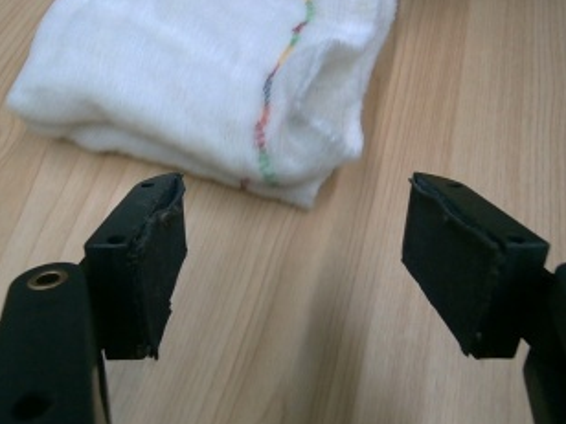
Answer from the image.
**distance camera the spot at 54,116**
15.0 centimeters

**What is the depth value of the spot at 388,278?**
14.2 centimeters

**Which is the far one, the spot at 493,270 or the spot at 70,241?**
The spot at 70,241

**what depth is the spot at 300,232 at**
15.0 centimeters

**depth from camera for the spot at 228,186**
15.8 centimeters

**In three-dimensional space, how far apart are the spot at 228,186 and the spot at 493,270?**
10.5 centimeters

**What's the spatial distance between the spot at 70,241 and the spot at 388,278?**
11.8 centimeters

**Estimate depth: the spot at 120,406.**
12.2 centimeters

